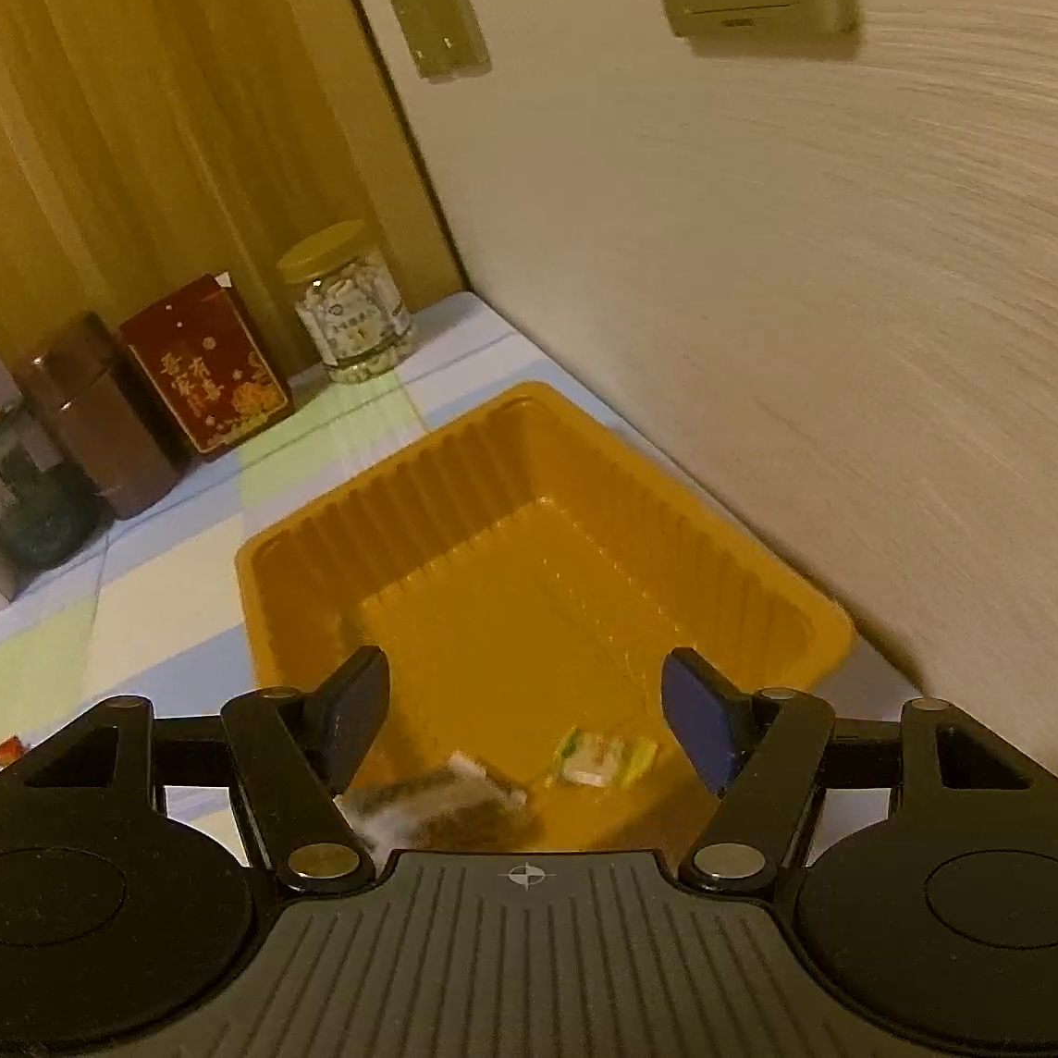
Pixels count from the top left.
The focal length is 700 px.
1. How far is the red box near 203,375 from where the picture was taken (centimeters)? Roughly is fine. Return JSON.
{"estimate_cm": 60}
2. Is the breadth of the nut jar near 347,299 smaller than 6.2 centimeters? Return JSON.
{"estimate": false}
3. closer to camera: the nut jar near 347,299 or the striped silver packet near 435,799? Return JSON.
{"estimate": "striped silver packet"}
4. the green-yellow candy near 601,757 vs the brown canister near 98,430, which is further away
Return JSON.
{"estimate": "brown canister"}
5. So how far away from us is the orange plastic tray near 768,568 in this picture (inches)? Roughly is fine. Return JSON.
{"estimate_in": 10}
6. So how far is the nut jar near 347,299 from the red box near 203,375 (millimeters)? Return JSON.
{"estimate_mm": 155}
